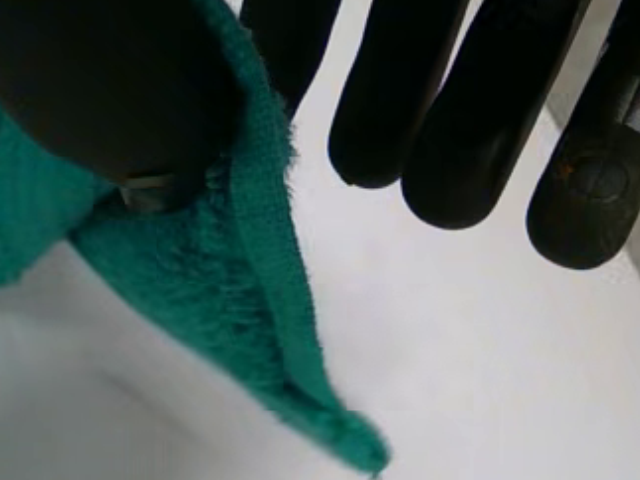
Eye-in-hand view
Compute the depth of the spot at pixel (109, 322) in camera coordinates. Use a full sentence.
The estimated depth of the spot at pixel (109, 322) from the camera is 26.4cm.
At what distance from the camera does the spot at pixel (397, 16) appear? Use a full sentence.
The estimated depth of the spot at pixel (397, 16) from the camera is 13.3cm.
What distance separates the spot at pixel (426, 475) from the camera? Tell me briefly.
The depth of the spot at pixel (426, 475) is 33.5cm.
What's the z-distance of the spot at pixel (232, 437) from the camera? Use a full sentence.
From the lens, the spot at pixel (232, 437) is about 27.5cm away.
When you look at this photo, can you tell me which of the two, the spot at pixel (363, 4) or the spot at pixel (30, 338), is positioned farther away from the camera that took it? Use a full sentence.
Of the spot at pixel (363, 4) and the spot at pixel (30, 338), the one sitting further away is the spot at pixel (363, 4).
